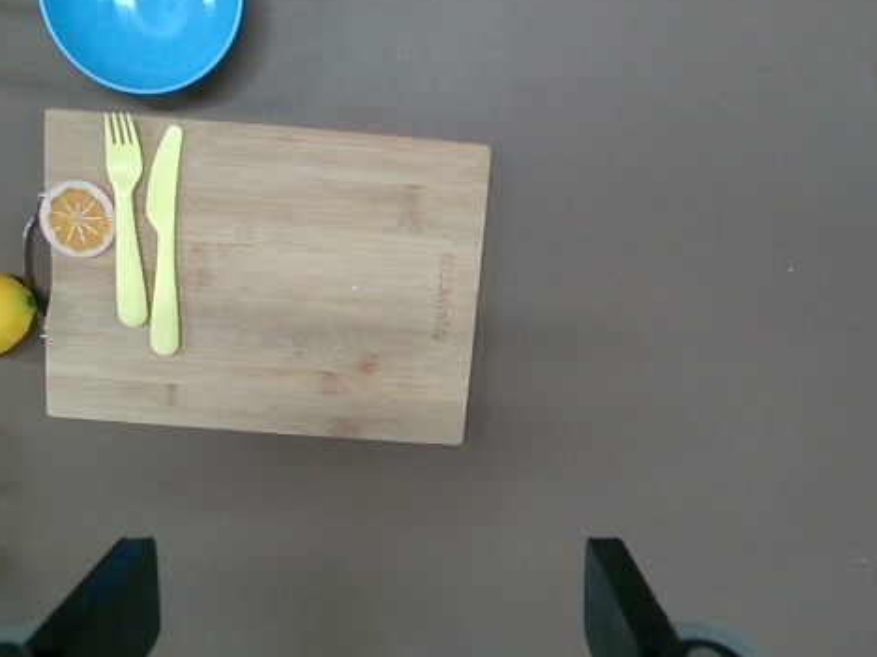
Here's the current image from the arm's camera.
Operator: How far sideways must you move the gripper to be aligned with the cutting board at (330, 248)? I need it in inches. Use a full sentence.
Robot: Lining my fingers up with the cutting board at (330, 248) takes a sideways move of 2.2 inches left.
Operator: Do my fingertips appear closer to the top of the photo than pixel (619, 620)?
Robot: Yes.
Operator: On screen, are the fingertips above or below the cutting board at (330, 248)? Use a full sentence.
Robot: The fingertips appear below the cutting board at (330, 248) in the picture.
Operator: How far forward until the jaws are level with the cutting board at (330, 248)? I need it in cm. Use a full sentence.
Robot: Only counting the approach direction, the cutting board at (330, 248) is forward of the fingertip plane by 39.3 centimeters.
